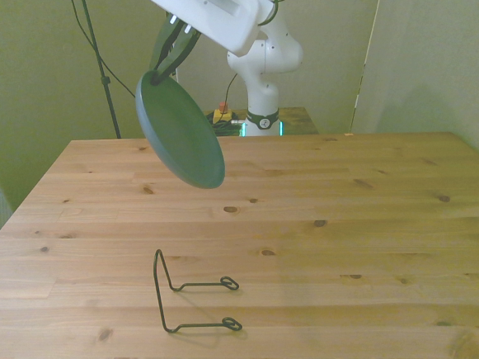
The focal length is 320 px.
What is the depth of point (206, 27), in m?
0.432
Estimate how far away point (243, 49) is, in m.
0.431
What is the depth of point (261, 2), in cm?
41.8
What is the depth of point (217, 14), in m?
0.426
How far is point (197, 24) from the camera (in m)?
0.437
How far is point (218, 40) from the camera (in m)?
0.429
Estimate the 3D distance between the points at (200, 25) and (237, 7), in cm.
5.5
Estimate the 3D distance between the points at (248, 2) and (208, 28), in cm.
6.1
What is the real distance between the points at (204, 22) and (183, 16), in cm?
3.3
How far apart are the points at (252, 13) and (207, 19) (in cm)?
6.2
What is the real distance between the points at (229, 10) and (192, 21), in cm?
5.3
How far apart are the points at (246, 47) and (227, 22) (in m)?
0.041
